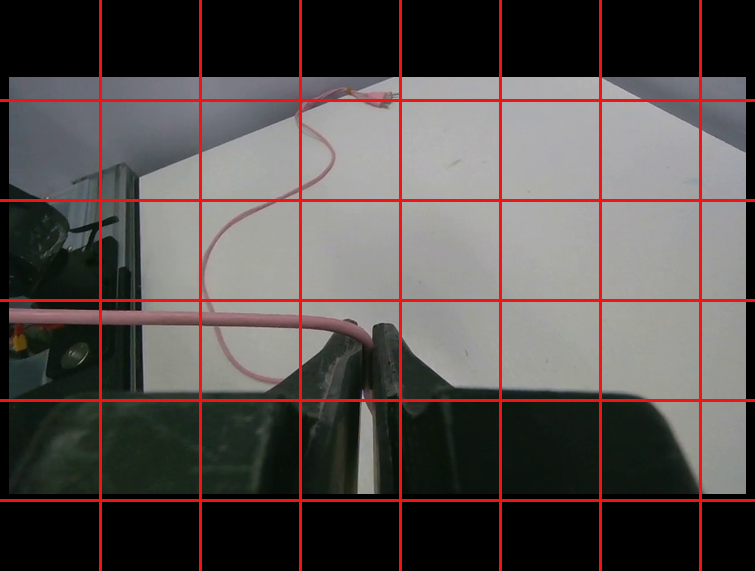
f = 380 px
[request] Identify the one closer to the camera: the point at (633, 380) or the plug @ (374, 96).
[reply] point at (633, 380)
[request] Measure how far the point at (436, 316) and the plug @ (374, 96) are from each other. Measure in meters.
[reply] 0.420
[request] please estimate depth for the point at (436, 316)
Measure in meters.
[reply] 0.366
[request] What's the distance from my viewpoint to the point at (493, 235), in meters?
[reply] 0.411
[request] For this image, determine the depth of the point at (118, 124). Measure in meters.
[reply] 0.583
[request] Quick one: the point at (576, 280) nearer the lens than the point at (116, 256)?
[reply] Yes.
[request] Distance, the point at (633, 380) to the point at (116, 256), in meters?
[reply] 0.593
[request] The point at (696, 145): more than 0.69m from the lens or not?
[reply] No.
